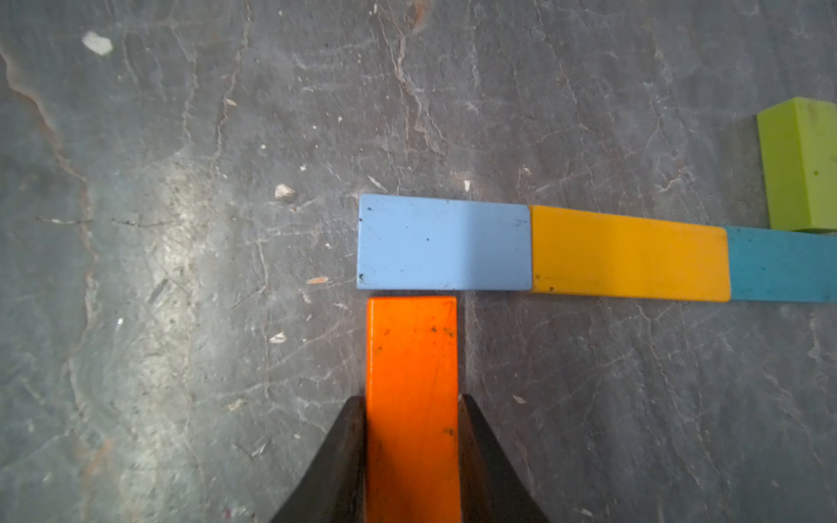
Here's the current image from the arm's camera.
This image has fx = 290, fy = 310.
### Please, the length of the blue block at (431, 244)? Tell me briefly.
close to 6.0 cm

### How far is the blue block at (431, 244) from me, looking through this camera? Tell me briefly.
9.6 cm from the camera.

### Give the depth of the orange block at (411, 325) relative to the camera. Tell me briefly.
Around 9.2 cm.

### I'm wondering how far the yellow block at (597, 255) is from the orange block at (411, 325). Tell me briefly.
Best guess: 7.3 cm.

